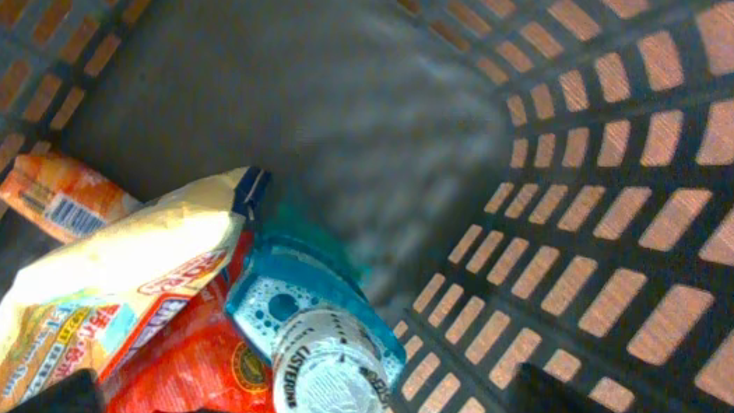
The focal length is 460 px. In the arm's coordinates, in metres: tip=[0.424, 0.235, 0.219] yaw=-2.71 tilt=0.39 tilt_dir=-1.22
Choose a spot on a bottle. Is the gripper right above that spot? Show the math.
Bottle: pixel (309, 322)
Spot straight below the gripper: (302, 352)
Offset right in the image ~ 0.002 m
Offset up in the image ~ 0.005 m
Image right, in the arm's axes = (cos(yaw), sin(yaw)) = (cos(-2.71), sin(-2.71)) = (-0.908, -0.418)
Image up, in the arm's axes = (-sin(yaw), cos(yaw)) = (0.418, -0.908)
Move = offset right * image right + offset up * image up = 0.002 * (-0.908, -0.418) + 0.005 * (0.418, -0.908) = (0.000, -0.005) m
Goal = tip + move = (0.424, 0.235) + (0.000, -0.005) = (0.424, 0.230) m
Length of the move = sqrt(0.000**2 + (-0.005)**2) = 0.005 m
Lined up (within 0.02 m)? 0.005 < 0.02, so yes
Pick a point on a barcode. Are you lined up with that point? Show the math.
Barcode: pixel (70, 214)
Spot straight below the gripper: (302, 352)
Offset right in the image ~ -0.119 m
Offset up in the image ~ 0.032 m
Image right, in the arm's axes = (cos(yaw), sin(yaw)) = (cos(-2.71), sin(-2.71)) = (-0.908, -0.418)
Image up, in the arm's axes = (-sin(yaw), cos(yaw)) = (0.418, -0.908)
Move = offset right * image right + offset up * image up = -0.119 * (-0.908, -0.418) + 0.032 * (0.418, -0.908) = (0.121, 0.021) m
Goal = tip + move = (0.424, 0.235) + (0.121, 0.021) = (0.545, 0.256) m
Length of the move = sqrt(0.121**2 + 0.021**2) = 0.123 m
Lined up (within 0.02 m)? 0.123 >= 0.02, so no
